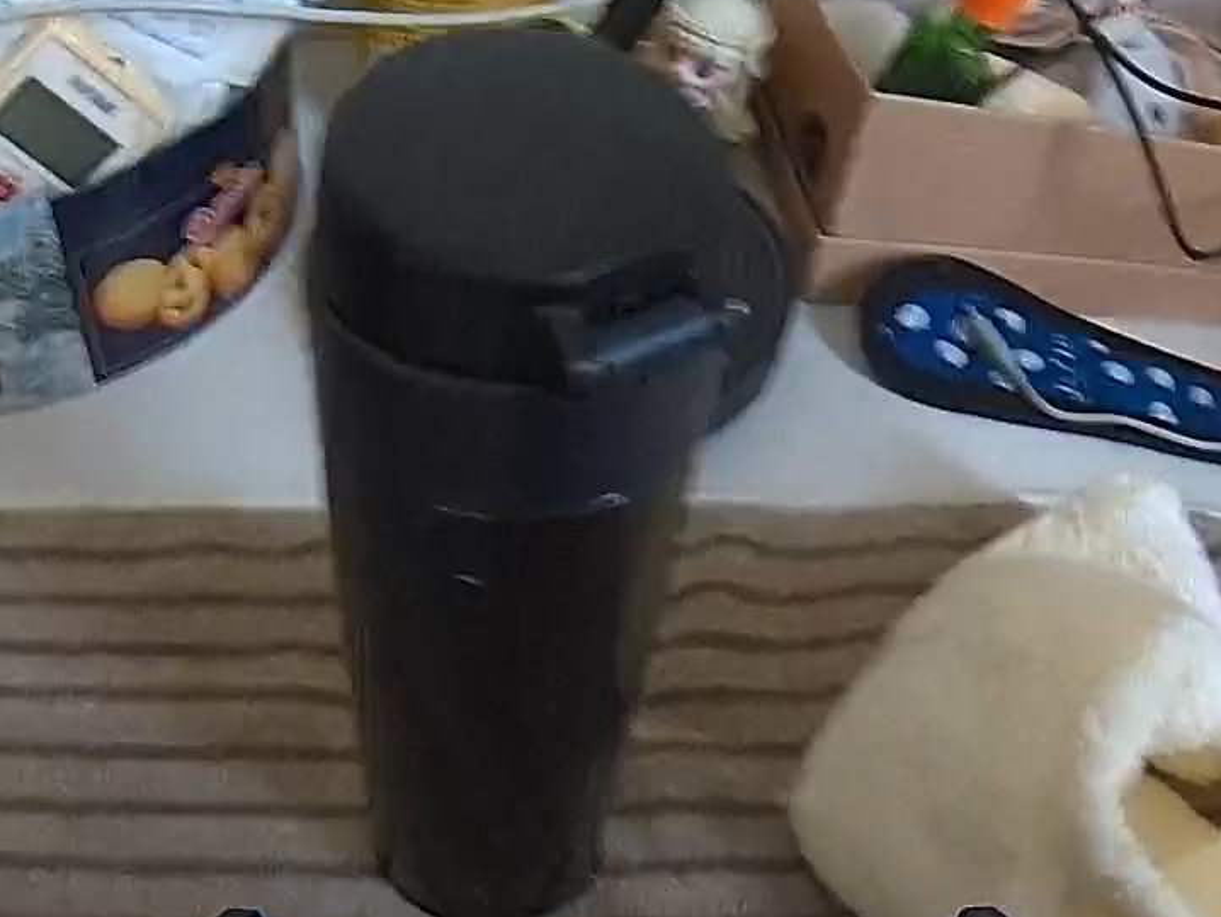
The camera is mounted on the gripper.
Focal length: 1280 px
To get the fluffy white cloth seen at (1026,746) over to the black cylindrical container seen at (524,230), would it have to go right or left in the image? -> left
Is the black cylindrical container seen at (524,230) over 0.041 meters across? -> yes
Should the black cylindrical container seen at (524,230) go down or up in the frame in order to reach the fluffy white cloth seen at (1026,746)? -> down
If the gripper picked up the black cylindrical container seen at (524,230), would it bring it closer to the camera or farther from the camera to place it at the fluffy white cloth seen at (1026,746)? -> farther
